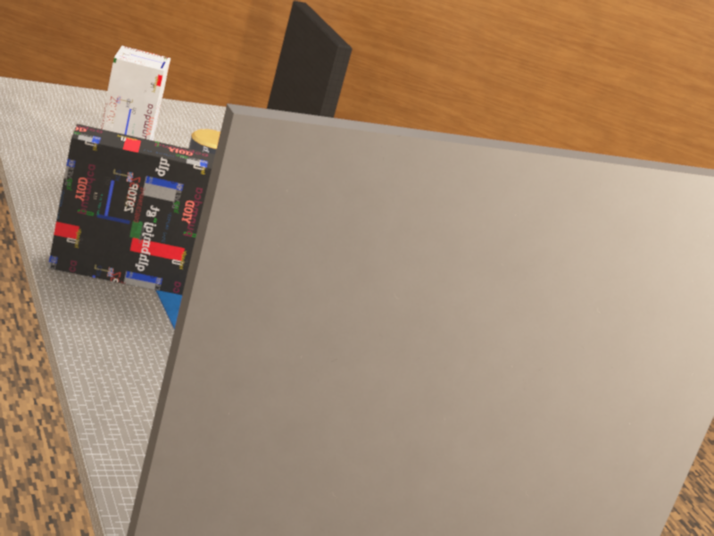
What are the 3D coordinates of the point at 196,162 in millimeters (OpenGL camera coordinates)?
(-208, 137, -1620)

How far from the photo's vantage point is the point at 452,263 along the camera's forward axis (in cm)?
105.7

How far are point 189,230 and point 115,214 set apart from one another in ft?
0.321

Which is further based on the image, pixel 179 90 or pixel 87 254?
pixel 179 90

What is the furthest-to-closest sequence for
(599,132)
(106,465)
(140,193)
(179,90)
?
(179,90) > (599,132) > (140,193) > (106,465)

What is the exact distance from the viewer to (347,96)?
426.7 cm

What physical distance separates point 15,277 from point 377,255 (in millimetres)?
2716

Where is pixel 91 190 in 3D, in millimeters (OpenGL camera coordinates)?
(-343, 100, -1614)

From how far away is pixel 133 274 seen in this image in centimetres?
167.0

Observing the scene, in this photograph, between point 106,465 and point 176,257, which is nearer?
point 106,465

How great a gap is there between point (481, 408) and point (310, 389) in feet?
0.577

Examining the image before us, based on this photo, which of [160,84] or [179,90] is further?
[179,90]

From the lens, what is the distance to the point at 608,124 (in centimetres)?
409.7

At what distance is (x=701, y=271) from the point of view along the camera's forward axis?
1.160 meters

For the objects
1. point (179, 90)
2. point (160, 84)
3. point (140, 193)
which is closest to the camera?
point (140, 193)

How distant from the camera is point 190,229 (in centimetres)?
164.7

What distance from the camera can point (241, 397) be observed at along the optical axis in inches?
41.22

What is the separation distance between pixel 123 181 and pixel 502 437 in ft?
2.215

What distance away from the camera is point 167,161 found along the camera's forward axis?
1.604m

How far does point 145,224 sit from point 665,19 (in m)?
2.716

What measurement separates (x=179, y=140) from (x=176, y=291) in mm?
597

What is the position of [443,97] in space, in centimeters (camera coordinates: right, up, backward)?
(28.9, 57.1, -419.2)

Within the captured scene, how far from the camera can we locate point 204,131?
77.23 inches
